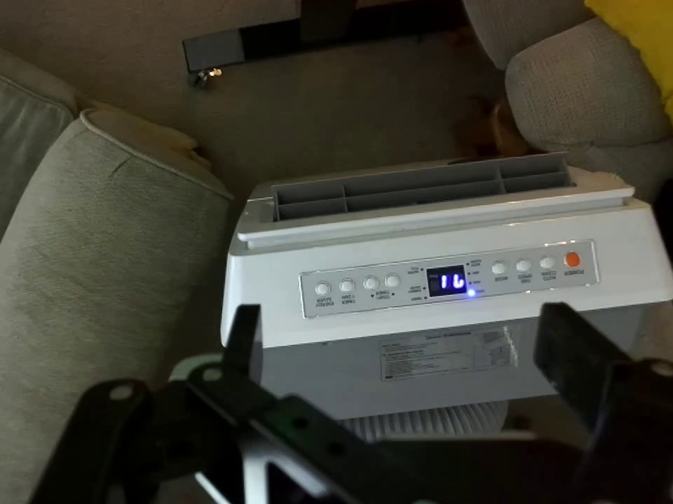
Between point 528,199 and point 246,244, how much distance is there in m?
0.306

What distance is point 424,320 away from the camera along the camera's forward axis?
21.42 inches

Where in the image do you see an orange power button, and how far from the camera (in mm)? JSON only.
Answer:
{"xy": [570, 260], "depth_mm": 553}

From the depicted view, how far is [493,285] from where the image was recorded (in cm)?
54.8

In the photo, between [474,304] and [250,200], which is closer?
[474,304]

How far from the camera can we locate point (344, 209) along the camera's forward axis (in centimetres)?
60.2

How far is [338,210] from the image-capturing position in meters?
0.605

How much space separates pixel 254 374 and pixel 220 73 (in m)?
1.284

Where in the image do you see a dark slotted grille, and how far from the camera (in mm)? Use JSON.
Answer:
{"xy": [423, 190], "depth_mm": 606}

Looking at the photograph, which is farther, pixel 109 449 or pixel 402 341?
pixel 402 341

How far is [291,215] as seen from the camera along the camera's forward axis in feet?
1.987

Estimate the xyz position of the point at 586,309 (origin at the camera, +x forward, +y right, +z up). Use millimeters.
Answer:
(555, 260, -60)

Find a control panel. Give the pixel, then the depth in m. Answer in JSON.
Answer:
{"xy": [405, 298], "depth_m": 0.544}

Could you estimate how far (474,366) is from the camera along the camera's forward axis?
1.930ft

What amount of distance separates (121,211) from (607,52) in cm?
79.5

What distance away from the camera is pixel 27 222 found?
66.4 centimetres

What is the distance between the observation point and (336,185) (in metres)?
0.612

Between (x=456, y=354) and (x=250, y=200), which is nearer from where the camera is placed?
(x=456, y=354)

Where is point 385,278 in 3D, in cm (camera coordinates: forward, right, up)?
(54.4, 5.1, -2.8)

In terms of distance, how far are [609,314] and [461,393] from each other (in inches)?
7.06

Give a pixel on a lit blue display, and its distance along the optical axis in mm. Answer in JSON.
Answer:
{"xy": [446, 281], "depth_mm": 546}
